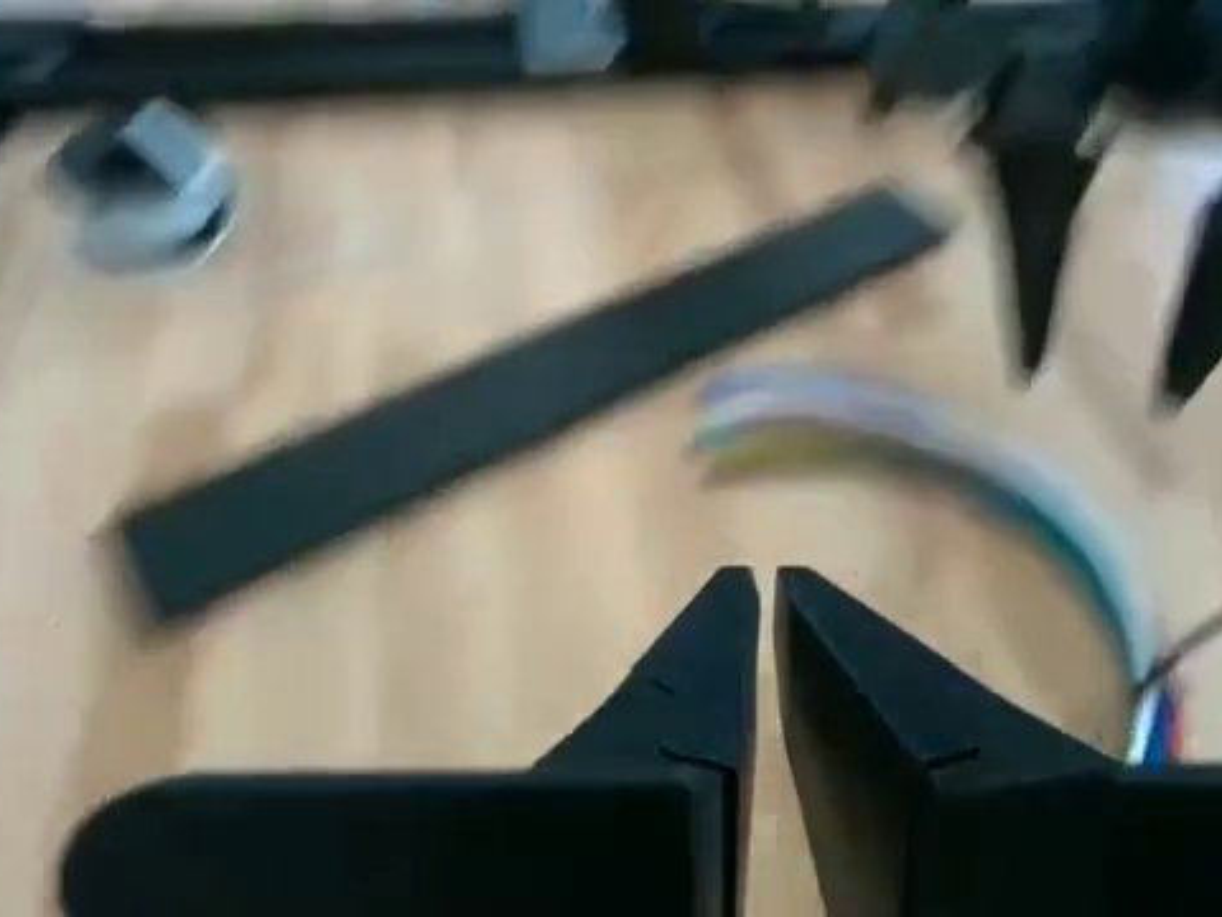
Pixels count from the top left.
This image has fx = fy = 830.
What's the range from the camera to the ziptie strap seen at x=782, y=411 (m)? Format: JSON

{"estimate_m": 0.359}

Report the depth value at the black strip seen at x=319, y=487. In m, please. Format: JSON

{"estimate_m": 0.315}

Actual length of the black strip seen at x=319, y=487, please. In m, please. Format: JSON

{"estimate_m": 0.384}

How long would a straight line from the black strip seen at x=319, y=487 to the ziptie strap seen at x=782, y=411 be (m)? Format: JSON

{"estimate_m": 0.190}

